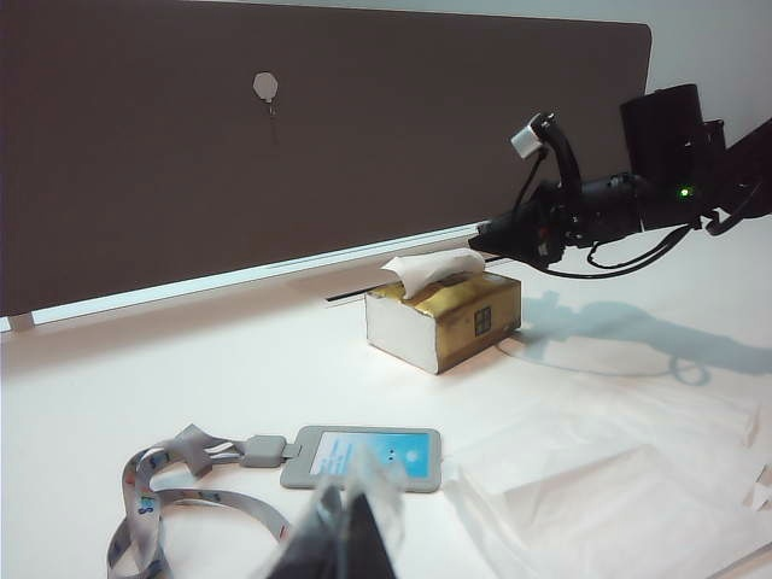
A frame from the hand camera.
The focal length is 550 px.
How far do I need to slide sideways to line up with the tissue box located at (x=462, y=314)? No need to be exact.
=> Right: 3 inches
Determine the left-right offset of the white tissue located at (x=416, y=270) from the fingertips. No need to be exact.
=> Right: 1 inch
With 20 inches more along my pointing direction, would I still be short of the white tissue located at (x=416, y=270)? Answer yes or no.
=> No
